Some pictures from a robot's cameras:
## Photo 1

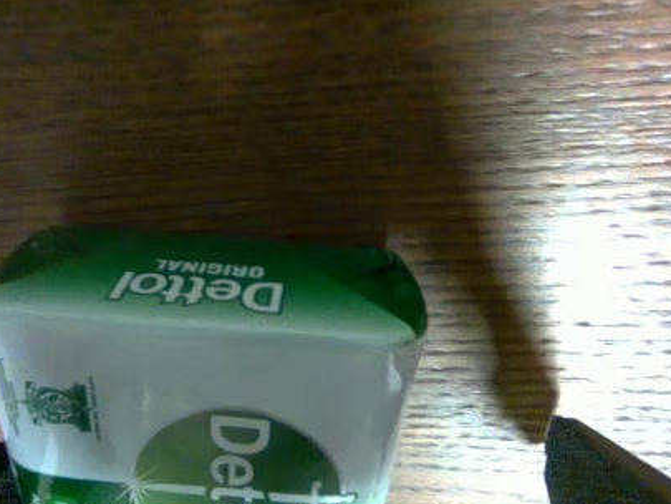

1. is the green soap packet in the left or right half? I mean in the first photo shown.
Left.
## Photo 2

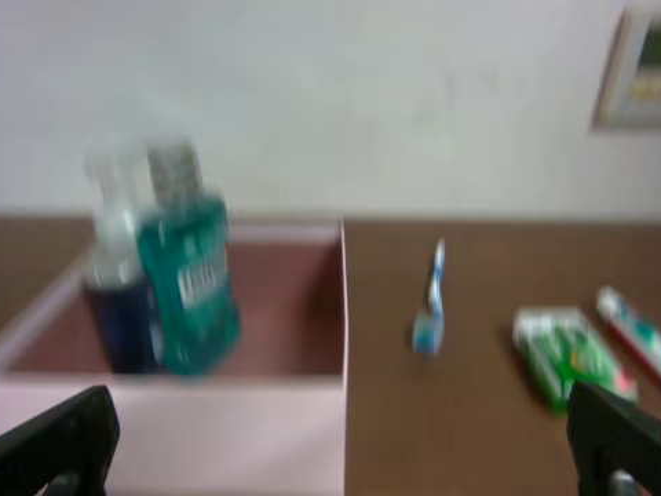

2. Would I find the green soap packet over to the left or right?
Right.
